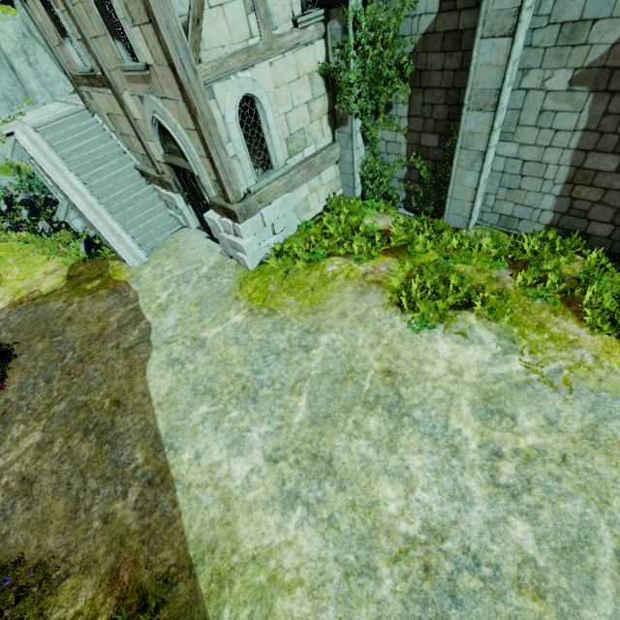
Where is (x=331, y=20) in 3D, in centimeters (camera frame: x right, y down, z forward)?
(52, -693, 743)

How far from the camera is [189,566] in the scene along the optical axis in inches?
183

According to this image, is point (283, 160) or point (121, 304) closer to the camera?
point (283, 160)

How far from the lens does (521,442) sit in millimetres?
4695

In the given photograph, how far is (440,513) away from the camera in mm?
4457

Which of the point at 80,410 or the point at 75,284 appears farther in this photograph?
the point at 75,284

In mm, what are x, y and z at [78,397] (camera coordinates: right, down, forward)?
(-5366, 2036, 7199)

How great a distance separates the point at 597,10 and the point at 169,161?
9.54 meters

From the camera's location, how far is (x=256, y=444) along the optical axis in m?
5.68

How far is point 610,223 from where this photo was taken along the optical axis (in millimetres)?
6266

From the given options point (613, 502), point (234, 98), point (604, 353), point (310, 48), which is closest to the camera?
point (613, 502)

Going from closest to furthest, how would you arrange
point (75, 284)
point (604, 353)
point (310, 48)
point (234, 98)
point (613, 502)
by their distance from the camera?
1. point (613, 502)
2. point (604, 353)
3. point (234, 98)
4. point (310, 48)
5. point (75, 284)

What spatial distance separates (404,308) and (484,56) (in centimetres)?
497

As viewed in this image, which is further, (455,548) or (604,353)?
(604,353)

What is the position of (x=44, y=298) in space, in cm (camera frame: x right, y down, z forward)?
(-881, -37, 1027)

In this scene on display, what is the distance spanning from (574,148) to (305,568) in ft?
28.5

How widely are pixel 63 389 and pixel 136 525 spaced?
4090 millimetres

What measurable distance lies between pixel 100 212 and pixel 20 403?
639 centimetres

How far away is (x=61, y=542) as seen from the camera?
531 centimetres

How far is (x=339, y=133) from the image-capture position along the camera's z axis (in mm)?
9109

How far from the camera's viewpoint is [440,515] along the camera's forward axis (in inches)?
175

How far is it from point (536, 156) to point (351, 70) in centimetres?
480

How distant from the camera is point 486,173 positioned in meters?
7.25
